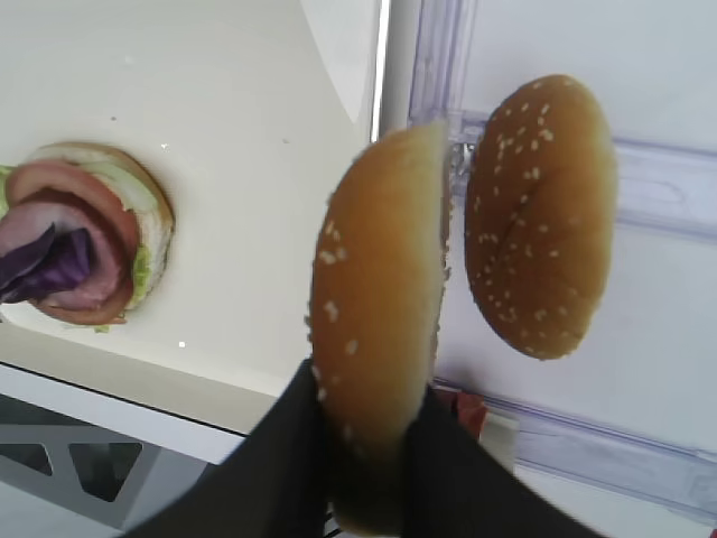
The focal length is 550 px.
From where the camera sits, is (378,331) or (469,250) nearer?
(378,331)

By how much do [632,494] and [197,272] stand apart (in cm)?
24.3

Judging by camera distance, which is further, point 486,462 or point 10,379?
point 10,379

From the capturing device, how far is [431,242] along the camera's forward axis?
0.09 meters

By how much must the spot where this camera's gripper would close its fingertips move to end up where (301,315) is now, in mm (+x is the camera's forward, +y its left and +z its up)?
(162, 31, 0)

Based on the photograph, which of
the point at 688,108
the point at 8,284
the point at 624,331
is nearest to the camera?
the point at 688,108

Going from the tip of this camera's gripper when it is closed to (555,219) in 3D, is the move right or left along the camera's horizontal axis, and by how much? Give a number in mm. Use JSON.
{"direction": "right", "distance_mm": 51}

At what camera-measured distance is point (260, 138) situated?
0.810ft

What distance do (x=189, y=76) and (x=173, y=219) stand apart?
7.2cm

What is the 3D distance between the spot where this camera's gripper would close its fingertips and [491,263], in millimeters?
70

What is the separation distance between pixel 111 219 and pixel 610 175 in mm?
214

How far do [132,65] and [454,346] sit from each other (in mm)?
198

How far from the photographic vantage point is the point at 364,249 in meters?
0.09

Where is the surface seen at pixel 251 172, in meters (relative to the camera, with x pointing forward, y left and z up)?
(0.255, 0.051, 0.037)

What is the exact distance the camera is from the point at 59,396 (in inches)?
14.53

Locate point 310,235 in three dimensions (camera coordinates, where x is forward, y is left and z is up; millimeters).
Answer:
(260, 24, 8)

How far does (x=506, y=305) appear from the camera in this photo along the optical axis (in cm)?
16.7

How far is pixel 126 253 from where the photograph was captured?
10.47 inches

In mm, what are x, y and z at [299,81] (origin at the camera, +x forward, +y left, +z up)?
(231, 26, 72)

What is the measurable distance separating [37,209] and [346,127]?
0.14 m

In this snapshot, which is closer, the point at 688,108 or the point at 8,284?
the point at 688,108

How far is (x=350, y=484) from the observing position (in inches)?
3.74

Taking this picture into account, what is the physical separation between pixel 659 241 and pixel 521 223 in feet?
0.32

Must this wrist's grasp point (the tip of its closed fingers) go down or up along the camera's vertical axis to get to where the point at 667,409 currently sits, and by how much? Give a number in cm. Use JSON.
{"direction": "down", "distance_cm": 3.7}

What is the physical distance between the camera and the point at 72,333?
33.8 cm

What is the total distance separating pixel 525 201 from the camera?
15.1cm

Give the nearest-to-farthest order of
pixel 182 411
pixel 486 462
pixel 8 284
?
pixel 486 462
pixel 8 284
pixel 182 411
